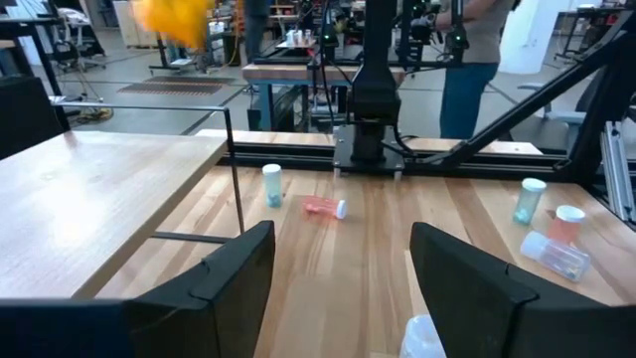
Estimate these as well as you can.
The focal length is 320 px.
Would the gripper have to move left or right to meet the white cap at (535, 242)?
right
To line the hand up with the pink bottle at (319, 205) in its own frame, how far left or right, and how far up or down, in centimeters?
left 1.2 cm and down 14.2 cm
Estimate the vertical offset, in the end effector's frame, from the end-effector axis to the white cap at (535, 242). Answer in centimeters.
down 14.0 cm
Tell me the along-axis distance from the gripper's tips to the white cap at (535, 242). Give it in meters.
0.234 m
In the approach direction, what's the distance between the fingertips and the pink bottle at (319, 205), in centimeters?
34.4 cm
